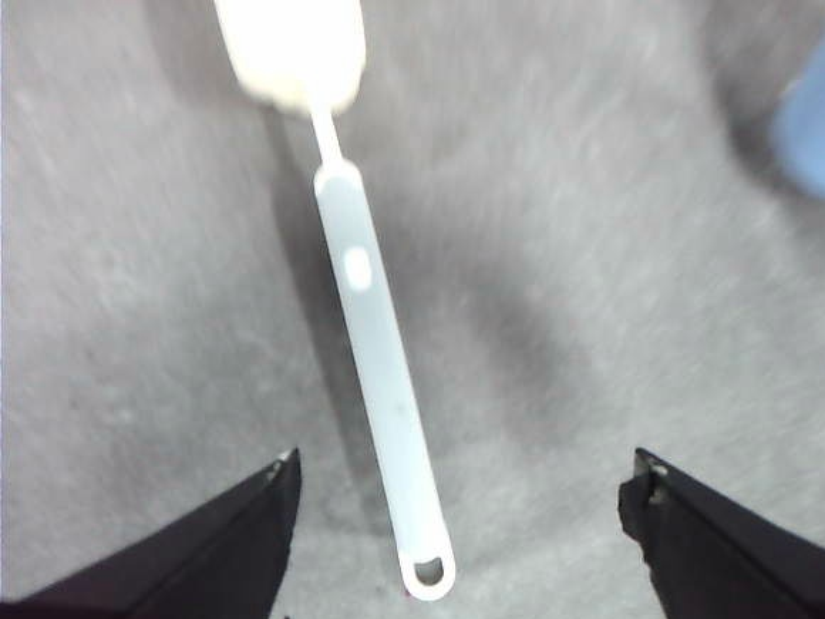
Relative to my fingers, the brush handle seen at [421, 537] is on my left.
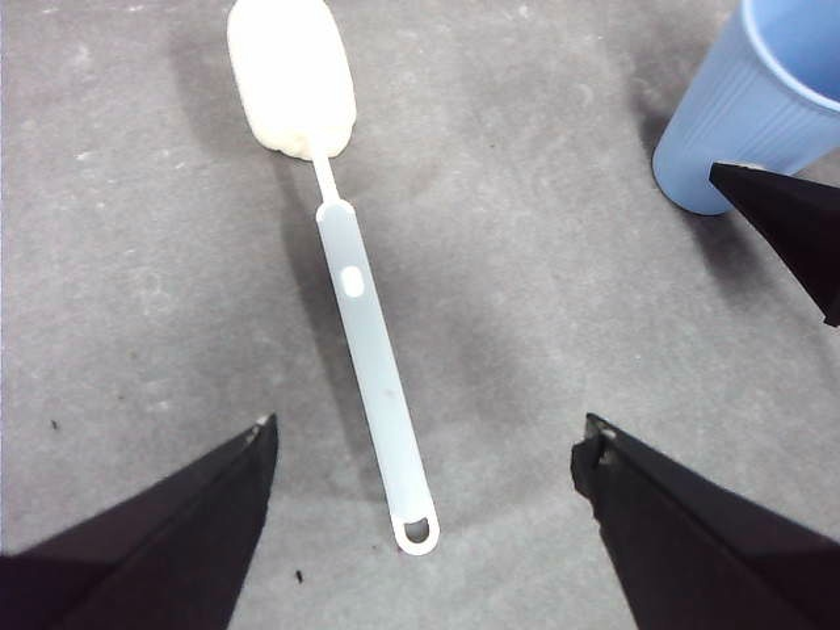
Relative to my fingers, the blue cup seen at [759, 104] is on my right.
